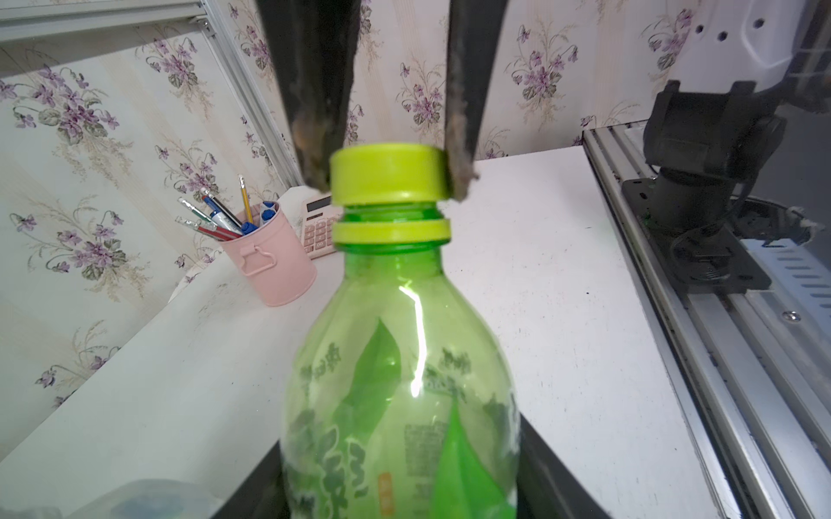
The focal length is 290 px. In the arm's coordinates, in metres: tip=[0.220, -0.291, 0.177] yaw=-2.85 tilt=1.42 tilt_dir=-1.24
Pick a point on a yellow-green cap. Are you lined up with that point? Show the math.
Yellow-green cap: pixel (387, 174)
Spot straight below the gripper: (410, 420)
Gap right in the picture ≈ 0.013 m, after correcting for the viewing angle (in raw pixels, the point is left of the landing spot)
Gap up in the picture ≈ 0.017 m
Picture right, in the arm's axes = (cos(yaw), sin(yaw)) = (cos(-2.85), sin(-2.85)) = (-0.958, -0.287)
Picture up, in the arm's axes = (-sin(yaw), cos(yaw)) = (0.287, -0.958)
Move = gap right × picture right + gap up × picture up = 0.013 × (-0.958, -0.287) + 0.017 × (0.287, -0.958) = (-0.008, -0.020) m
New position = tip + move = (0.220, -0.291) + (-0.008, -0.020) = (0.212, -0.311) m
Length of the move = √((-0.008)² + (-0.020)²) = 0.022 m
Lined up (within 0.02 m)? 0.022 ≥ 0.02, so no
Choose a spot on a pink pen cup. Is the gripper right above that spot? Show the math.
Pink pen cup: pixel (270, 255)
Spot straight below the gripper: (410, 420)
Gap right in the picture ≈ -0.210 m
Gap up in the picture ≈ 0.266 m
Picture right, in the arm's axes = (cos(yaw), sin(yaw)) = (cos(-2.85), sin(-2.85)) = (-0.958, -0.287)
Picture up, in the arm's axes = (-sin(yaw), cos(yaw)) = (0.287, -0.958)
Move = gap right × picture right + gap up × picture up = -0.210 × (-0.958, -0.287) + 0.266 × (0.287, -0.958) = (0.278, -0.195) m
New position = tip + move = (0.220, -0.291) + (0.278, -0.195) = (0.498, -0.486) m
Length of the move = √(0.278² + (-0.195)²) = 0.340 m
Lined up (within 0.02 m)? 0.340 ≥ 0.02, so no
